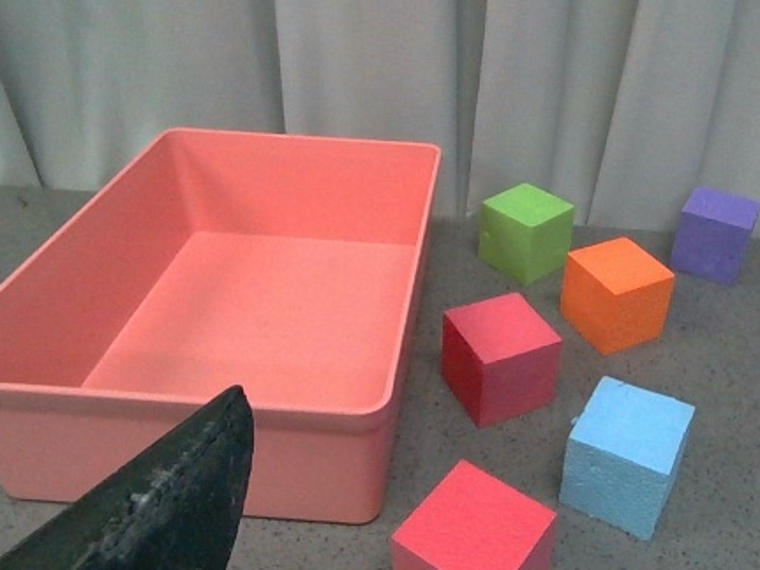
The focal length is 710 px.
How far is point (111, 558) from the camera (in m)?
0.067
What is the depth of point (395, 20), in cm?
61.7
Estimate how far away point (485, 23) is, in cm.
60.3
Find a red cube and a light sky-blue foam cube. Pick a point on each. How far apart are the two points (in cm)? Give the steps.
Red cube: at (499, 345), depth: about 46.0 cm
Light sky-blue foam cube: at (628, 438), depth: about 39.6 cm
Gap in the image plane: about 8.5 cm
Depth gap = 46.0 - 39.6 = 6.4 cm
Total distance = sqrt(gap in the image plane^2 + depth gap^2) = sqrt(8.5^2 + 6.4^2) = 10.6 cm
